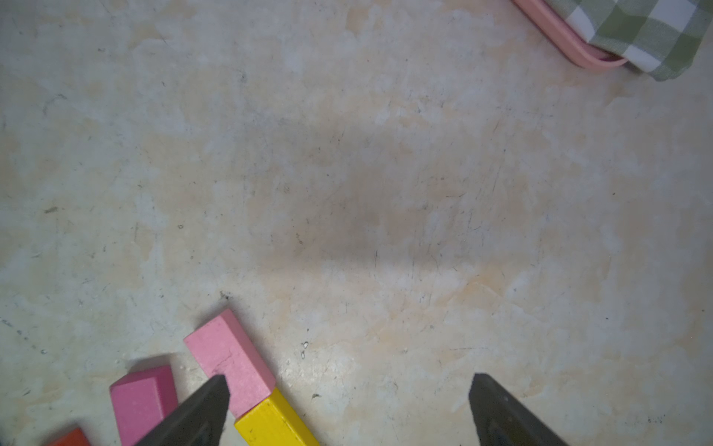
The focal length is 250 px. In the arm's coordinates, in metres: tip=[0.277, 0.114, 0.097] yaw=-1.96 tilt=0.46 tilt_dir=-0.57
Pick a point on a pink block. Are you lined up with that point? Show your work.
Pink block: pixel (227, 362)
Where the gripper would land: (343, 307)
Gap right in the image ≈ -0.073 m
Gap up in the image ≈ -0.027 m
Image right, in the arm's axes = (cos(yaw), sin(yaw)) = (cos(-1.96), sin(-1.96)) = (-0.379, -0.925)
Image up, in the arm's axes = (-sin(yaw), cos(yaw)) = (0.925, -0.379)
Move = gap right × image right + gap up × image up = -0.073 × (-0.379, -0.925) + (-0.027) × (0.925, -0.379) = (0.003, 0.078) m
New position = tip + move = (0.277, 0.114) + (0.003, 0.078) = (0.280, 0.192) m
Distance to move = √(0.003² + 0.078²) = 0.078 m
Lined up (within 0.02 m)? 0.078 ≥ 0.02, so no
